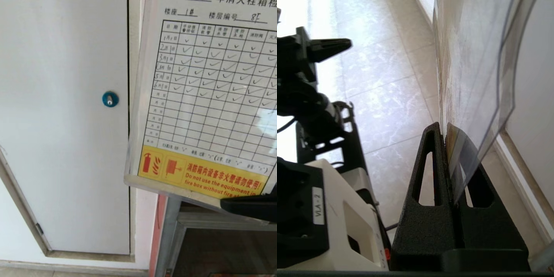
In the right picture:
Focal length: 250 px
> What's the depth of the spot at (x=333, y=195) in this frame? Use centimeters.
29.5 centimeters
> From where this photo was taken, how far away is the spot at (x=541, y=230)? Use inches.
45.0 inches
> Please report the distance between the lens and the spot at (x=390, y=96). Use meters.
1.910 meters
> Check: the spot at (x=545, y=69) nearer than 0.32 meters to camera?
Nope
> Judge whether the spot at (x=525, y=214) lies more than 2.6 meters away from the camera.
Nope
